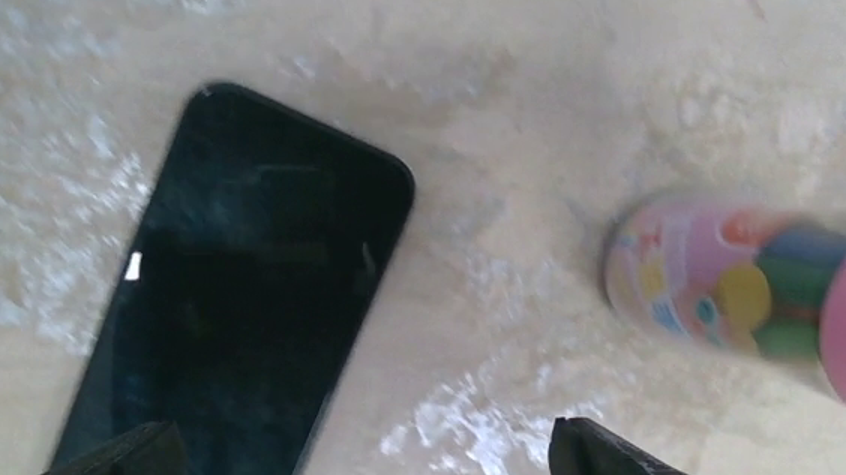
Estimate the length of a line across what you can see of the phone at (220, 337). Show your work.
True size ≈ 7.2 cm
Endpoints: (112, 293), (335, 385)
Size in the image = √((335 − 112)² + (385 − 293)²) = 241 px
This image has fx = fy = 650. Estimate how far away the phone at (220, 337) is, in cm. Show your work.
Depth = focal length × true size / size in the image = 650 × 7.2 / 241 = 19.4 cm
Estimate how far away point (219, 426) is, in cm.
20.1
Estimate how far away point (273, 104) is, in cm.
18.5
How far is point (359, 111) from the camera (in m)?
0.192
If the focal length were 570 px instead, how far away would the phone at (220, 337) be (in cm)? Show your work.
Depth = focal length × true size / size in the image = 570 × 7.2 / 241 = 17.0 cm
